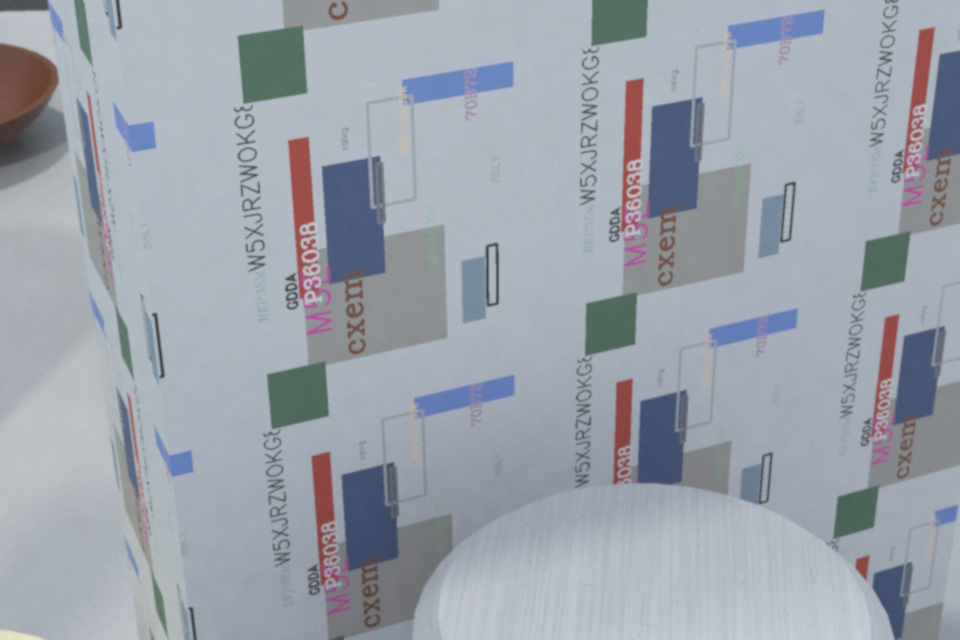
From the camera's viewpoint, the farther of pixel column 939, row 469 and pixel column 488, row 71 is pixel column 939, row 469.
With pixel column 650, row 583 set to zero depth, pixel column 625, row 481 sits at 0.066 m.
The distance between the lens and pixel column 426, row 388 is 0.302 m.
